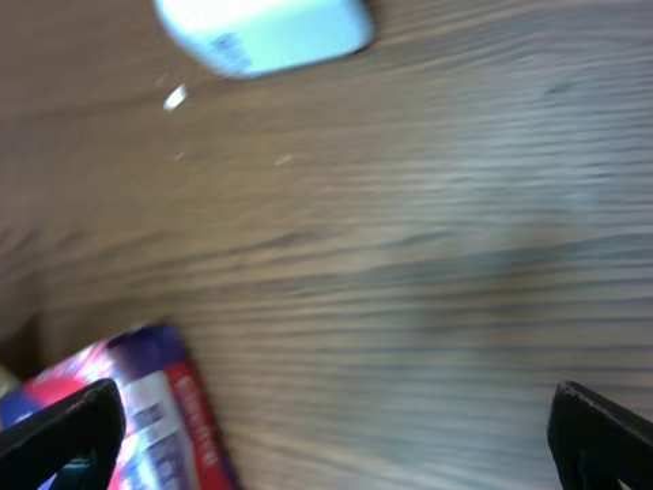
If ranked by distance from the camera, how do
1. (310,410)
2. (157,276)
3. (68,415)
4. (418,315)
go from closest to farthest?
(68,415) → (418,315) → (310,410) → (157,276)

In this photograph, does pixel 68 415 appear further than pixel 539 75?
No

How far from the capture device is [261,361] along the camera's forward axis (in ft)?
0.866

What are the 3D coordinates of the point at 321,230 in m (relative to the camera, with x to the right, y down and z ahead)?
(-0.002, -0.008, 0.245)

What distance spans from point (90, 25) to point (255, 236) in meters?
0.200

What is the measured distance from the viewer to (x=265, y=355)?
0.861 ft

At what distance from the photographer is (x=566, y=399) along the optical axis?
88mm

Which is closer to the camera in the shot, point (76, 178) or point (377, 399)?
point (377, 399)

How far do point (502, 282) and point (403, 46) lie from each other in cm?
12.7

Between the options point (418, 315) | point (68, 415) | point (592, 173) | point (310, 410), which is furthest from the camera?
point (310, 410)

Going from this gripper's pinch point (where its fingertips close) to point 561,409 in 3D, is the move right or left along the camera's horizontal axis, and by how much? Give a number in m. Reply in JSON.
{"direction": "right", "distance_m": 0.047}

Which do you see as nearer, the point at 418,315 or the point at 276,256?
the point at 418,315

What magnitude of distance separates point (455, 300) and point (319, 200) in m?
0.089

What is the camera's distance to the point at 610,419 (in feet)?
0.243

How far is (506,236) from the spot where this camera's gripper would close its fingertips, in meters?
0.145

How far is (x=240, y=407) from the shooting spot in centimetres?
27.2

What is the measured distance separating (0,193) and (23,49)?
0.115 m

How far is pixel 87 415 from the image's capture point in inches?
3.28

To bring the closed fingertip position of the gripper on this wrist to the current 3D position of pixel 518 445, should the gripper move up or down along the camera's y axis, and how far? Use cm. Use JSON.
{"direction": "down", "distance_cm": 6.2}

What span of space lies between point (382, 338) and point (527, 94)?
138mm

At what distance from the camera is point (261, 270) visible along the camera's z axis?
10.29 inches

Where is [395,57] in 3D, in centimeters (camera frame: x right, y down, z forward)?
(3.5, -9.6, 22.4)

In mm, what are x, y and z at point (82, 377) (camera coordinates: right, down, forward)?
(-136, 74, 246)

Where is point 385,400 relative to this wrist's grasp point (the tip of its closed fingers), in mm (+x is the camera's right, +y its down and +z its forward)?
(30, 48, 139)

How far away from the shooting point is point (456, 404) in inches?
8.64

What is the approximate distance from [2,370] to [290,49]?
29.5 centimetres

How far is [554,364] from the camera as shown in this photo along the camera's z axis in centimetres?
20.1
